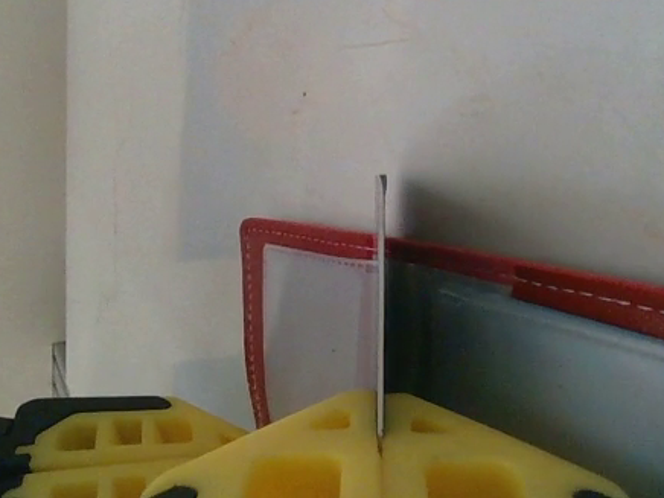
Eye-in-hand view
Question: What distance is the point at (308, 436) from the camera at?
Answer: 7.8 centimetres

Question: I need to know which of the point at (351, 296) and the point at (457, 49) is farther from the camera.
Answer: the point at (351, 296)

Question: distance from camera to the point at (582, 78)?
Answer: 8.5 centimetres

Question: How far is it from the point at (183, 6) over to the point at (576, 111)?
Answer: 20.1 centimetres

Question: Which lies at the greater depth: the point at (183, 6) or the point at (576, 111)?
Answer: the point at (183, 6)

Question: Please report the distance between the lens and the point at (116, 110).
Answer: 36.0 centimetres

